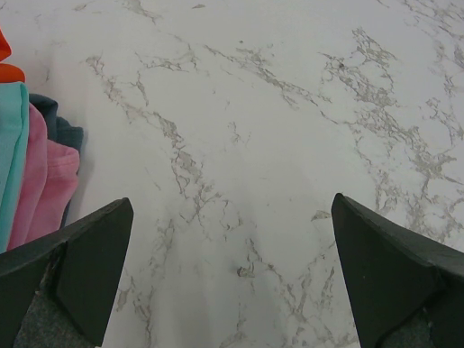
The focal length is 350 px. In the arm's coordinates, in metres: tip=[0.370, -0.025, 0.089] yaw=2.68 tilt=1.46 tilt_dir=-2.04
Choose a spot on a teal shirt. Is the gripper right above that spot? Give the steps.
Teal shirt: pixel (0, 124)
Going straight down, the gripper lands at: (231, 262)
Error right in the picture ≈ -0.116 m
Error up in the picture ≈ 0.047 m
Picture right, in the arm's axes = (cos(yaw), sin(yaw)) = (cos(2.68), sin(2.68)) = (-0.895, 0.445)
Picture up, in the arm's axes = (-sin(yaw), cos(yaw)) = (-0.445, -0.895)
Move = error right × picture right + error up × picture up = -0.116 × (-0.895, 0.445) + 0.047 × (-0.445, -0.895) = (0.083, -0.094) m
New position = tip + move = (0.370, -0.025) + (0.083, -0.094) = (0.453, -0.119) m
Length of the move = √(0.083² + (-0.094)²) = 0.125 m
Lined up (within 0.02 m)? 0.125 ≥ 0.02, so no
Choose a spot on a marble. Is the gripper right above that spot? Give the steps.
Marble: pixel (244, 84)
Going straight down, the gripper lands at: (231, 262)
Error right in the picture ≈ 0.011 m
Error up in the picture ≈ 0.143 m
Picture right, in the arm's axes = (cos(yaw), sin(yaw)) = (cos(2.68), sin(2.68)) = (-0.895, 0.445)
Picture up, in the arm's axes = (-sin(yaw), cos(yaw)) = (-0.445, -0.895)
Move = error right × picture right + error up × picture up = 0.011 × (-0.895, 0.445) + 0.143 × (-0.445, -0.895) = (-0.073, -0.123) m
New position = tip + move = (0.370, -0.025) + (-0.073, -0.123) = (0.297, -0.148) m
Length of the move = √((-0.073)² + (-0.123)²) = 0.143 m
Lined up (within 0.02 m)? 0.143 ≥ 0.02, so no
